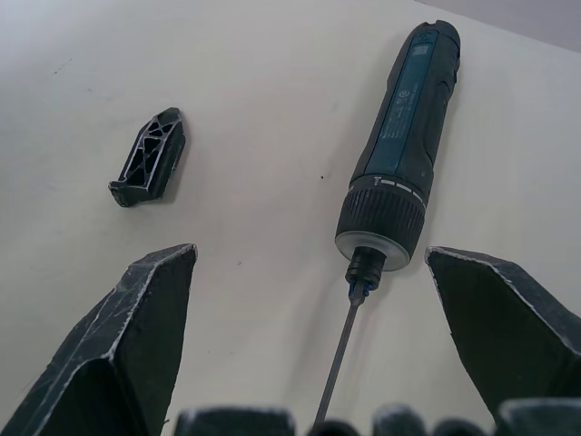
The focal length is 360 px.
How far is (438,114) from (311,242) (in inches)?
3.77

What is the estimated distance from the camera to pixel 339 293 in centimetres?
16.4

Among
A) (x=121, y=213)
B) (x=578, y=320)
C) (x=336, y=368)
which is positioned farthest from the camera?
(x=121, y=213)

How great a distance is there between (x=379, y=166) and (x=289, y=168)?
5.5 centimetres

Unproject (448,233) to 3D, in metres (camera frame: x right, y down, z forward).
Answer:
(0.076, 0.009, 0.169)

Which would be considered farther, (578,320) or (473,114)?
(473,114)

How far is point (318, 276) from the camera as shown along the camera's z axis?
0.554 ft

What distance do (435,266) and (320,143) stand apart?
123 millimetres

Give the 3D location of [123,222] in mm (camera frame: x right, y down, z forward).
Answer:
(-93, 3, 192)

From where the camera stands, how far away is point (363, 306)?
158 mm

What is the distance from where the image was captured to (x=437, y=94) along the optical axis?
19.1 centimetres

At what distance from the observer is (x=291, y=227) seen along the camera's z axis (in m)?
0.182

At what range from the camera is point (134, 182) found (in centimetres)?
19.6

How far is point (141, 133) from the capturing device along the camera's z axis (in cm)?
20.6

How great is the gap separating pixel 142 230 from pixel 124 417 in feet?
0.464

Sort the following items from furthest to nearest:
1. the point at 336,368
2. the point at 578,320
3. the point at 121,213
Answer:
1. the point at 121,213
2. the point at 336,368
3. the point at 578,320

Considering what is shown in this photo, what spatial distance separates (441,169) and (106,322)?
0.574 ft

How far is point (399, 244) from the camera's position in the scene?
5.91 inches

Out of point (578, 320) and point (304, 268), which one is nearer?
point (578, 320)

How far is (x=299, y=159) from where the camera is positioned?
202 millimetres

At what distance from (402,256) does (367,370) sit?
0.163ft

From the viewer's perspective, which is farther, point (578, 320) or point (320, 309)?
point (320, 309)

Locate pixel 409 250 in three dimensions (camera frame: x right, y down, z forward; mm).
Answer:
(51, 15, 153)
